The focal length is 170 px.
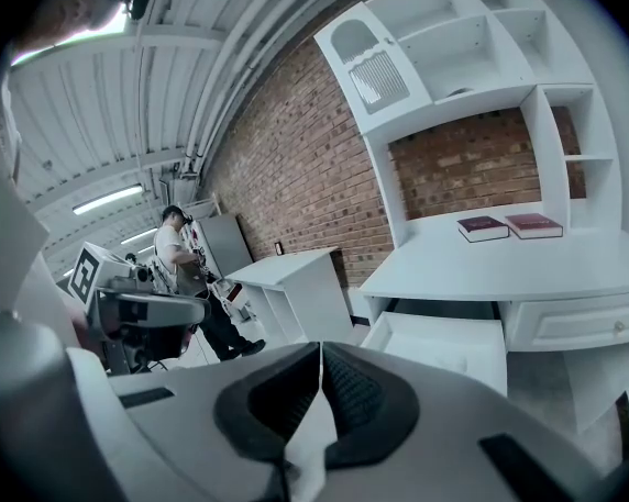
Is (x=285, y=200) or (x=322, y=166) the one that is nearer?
(x=322, y=166)

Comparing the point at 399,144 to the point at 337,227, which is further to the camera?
the point at 337,227

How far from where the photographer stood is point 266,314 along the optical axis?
63.13 inches

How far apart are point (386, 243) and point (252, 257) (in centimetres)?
192.5

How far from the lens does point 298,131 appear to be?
1.171 meters

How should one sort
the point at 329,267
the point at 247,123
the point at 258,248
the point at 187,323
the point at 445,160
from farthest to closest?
the point at 258,248 → the point at 247,123 → the point at 329,267 → the point at 445,160 → the point at 187,323

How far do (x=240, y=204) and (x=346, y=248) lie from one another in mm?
1625

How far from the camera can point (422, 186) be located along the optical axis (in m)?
0.781

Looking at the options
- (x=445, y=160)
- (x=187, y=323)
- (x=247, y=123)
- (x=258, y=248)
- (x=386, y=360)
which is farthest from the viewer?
(x=258, y=248)

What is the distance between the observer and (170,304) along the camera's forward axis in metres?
0.137

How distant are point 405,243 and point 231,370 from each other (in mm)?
811

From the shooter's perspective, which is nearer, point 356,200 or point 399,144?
point 399,144

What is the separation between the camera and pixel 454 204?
69.9cm

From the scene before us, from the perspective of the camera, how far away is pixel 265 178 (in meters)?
1.606

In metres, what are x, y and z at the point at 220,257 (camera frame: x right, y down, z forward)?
(-1.208, 0.077, 1.985)

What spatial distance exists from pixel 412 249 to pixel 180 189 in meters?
3.792

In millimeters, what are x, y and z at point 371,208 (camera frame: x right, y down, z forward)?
(365, -280, 1033)

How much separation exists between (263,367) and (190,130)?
3.117 meters

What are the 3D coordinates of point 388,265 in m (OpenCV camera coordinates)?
(0.269, 0.051, 0.570)

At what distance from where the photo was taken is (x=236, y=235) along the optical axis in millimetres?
2182

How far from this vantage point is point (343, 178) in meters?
1.084

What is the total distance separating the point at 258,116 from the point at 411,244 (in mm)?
1788

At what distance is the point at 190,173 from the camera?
235.3 cm
